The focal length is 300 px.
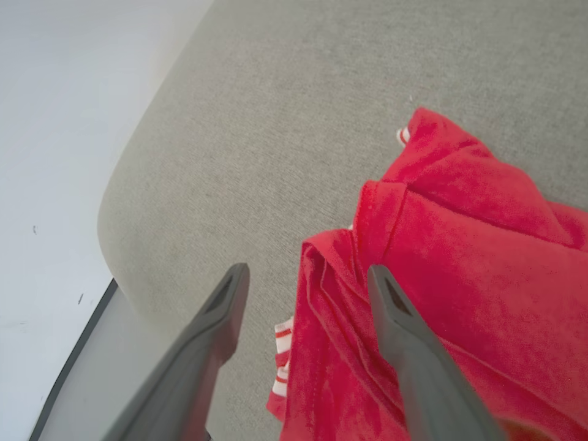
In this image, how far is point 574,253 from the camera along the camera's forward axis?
0.115 meters

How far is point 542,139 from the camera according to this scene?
146mm

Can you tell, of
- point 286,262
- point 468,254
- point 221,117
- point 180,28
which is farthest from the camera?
point 180,28

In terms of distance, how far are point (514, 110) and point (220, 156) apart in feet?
0.770

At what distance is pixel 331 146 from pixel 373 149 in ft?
0.113

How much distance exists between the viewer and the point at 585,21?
6.14 inches

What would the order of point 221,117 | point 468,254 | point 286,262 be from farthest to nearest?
point 221,117
point 286,262
point 468,254

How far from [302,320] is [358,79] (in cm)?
18.2

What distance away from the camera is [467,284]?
123 millimetres

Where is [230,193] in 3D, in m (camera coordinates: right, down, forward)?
(-0.056, -0.024, 0.268)

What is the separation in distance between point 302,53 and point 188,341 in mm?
275

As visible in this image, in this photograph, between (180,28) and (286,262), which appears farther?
(180,28)

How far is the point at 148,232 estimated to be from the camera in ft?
1.084

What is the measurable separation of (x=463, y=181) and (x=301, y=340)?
10.8cm

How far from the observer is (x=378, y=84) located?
0.214 metres

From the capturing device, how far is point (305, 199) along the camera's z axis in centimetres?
21.9

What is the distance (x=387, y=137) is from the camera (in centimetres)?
19.5

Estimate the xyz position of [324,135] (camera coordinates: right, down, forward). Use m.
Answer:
(0.023, -0.065, 0.228)

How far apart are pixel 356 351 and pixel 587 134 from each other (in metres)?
0.152

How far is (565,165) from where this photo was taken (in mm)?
138

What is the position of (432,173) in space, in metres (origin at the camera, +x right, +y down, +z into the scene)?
(0.068, -0.023, 0.146)

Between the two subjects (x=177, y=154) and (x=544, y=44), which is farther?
(x=177, y=154)

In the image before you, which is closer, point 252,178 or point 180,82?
point 252,178
